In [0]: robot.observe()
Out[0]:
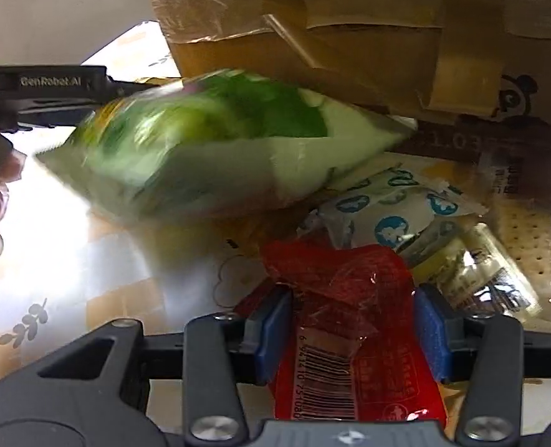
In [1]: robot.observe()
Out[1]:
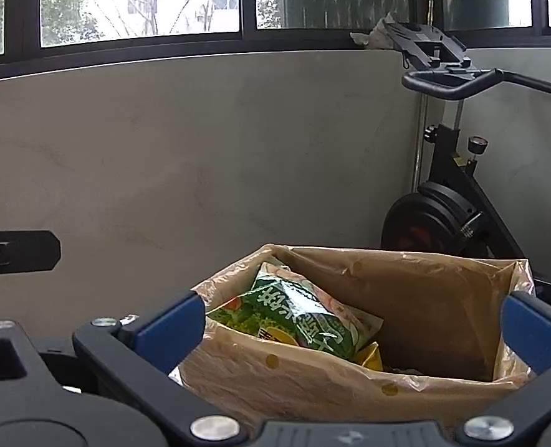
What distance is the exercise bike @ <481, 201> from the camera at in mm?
1135 millimeters

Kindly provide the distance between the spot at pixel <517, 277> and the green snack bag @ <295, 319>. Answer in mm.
215 millimeters

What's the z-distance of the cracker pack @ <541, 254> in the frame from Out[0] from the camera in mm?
173 millimeters

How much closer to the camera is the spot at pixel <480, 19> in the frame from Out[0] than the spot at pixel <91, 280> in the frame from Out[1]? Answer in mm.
1092 millimeters

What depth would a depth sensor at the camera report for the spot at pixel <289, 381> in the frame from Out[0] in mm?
126 millimeters

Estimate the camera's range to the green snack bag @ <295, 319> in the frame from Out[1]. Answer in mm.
425 millimeters

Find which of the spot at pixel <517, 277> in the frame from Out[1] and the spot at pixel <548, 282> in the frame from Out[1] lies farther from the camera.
the spot at pixel <548, 282> in the frame from Out[1]

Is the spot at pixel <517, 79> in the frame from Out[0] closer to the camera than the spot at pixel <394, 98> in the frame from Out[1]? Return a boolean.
true

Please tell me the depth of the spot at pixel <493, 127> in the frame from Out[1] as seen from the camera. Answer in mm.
1362 millimeters

